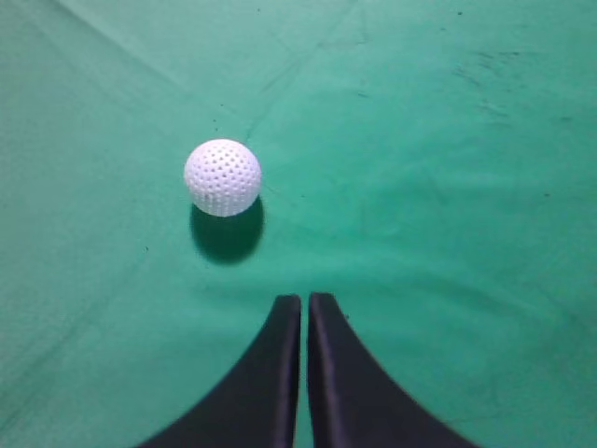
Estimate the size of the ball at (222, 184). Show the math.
Physical span ≈ 3.9 cm
Edge pixels: (222, 139), (222, 217)
Span in the image = 217 - 139 = 78 px
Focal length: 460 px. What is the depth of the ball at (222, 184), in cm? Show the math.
Distance from the camera = focal length · physical span / span in the image = 460 · 3.9 / 78 = 23.0 cm
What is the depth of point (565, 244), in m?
0.260
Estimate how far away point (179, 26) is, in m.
0.289
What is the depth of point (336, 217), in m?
0.259
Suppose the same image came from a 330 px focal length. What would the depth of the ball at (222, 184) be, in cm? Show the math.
Distance from the camera = focal length · physical span / span in the image = 330 · 3.9 / 78 = 16.5 cm
